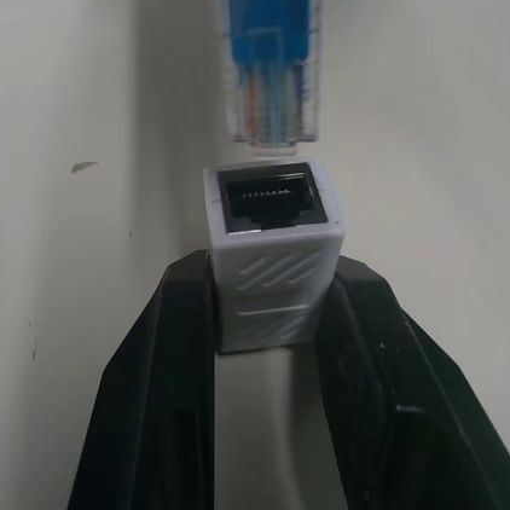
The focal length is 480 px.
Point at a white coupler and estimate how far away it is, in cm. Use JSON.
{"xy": [273, 247], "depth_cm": 7.4}
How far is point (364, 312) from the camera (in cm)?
7.2
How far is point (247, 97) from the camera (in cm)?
7.1
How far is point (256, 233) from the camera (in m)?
0.07
